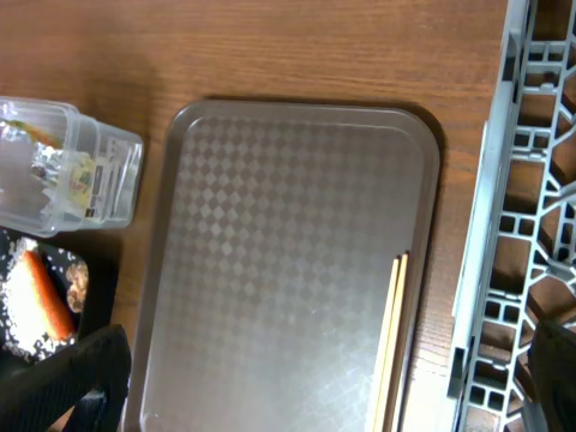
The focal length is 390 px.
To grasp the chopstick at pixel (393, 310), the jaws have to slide right.
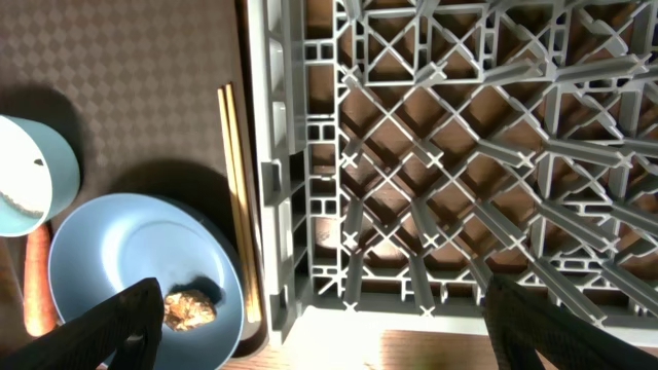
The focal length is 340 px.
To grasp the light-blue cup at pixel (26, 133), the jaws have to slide left.
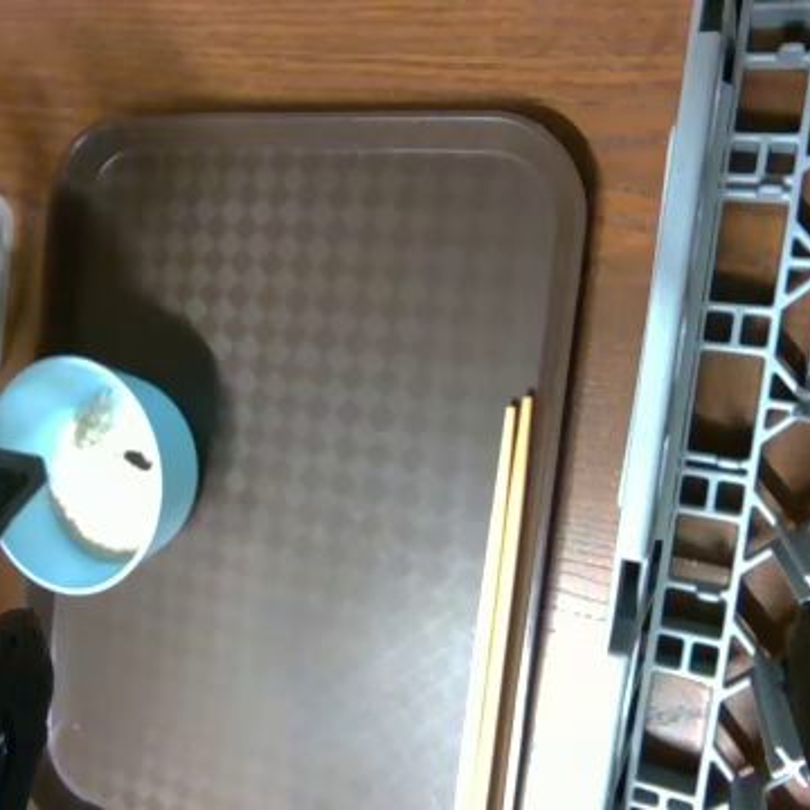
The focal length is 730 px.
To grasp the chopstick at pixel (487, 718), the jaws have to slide right.
